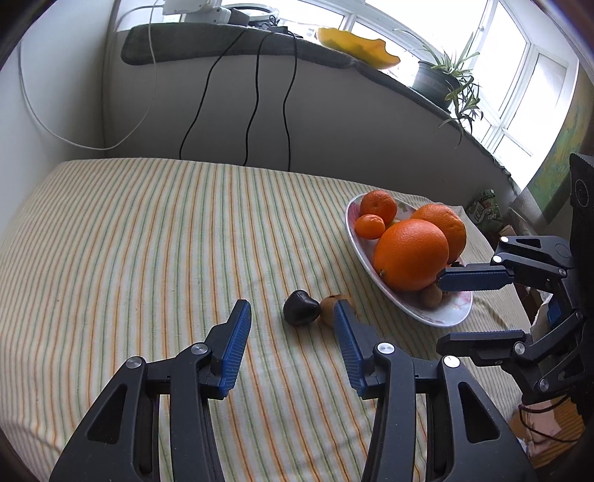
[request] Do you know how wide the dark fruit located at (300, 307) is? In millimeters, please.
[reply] Width-wise, the dark fruit located at (300, 307) comes in at 24 millimeters.
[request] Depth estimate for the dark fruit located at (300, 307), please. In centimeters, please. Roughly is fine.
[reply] From the lens, the dark fruit located at (300, 307) is about 15 centimeters away.
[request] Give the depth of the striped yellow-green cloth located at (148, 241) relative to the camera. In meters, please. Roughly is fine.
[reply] The camera is separated from the striped yellow-green cloth located at (148, 241) by 0.17 meters.
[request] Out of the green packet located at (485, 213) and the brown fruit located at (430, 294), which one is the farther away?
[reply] Of the green packet located at (485, 213) and the brown fruit located at (430, 294), the one with the larger depth is the green packet.
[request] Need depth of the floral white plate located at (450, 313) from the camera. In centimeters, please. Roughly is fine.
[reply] The range from the camera to the floral white plate located at (450, 313) is 18 centimeters.
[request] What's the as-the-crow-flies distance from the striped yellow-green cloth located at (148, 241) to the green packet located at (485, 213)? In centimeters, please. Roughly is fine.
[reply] Measured point to point, the striped yellow-green cloth located at (148, 241) and the green packet located at (485, 213) are 102 centimeters apart.
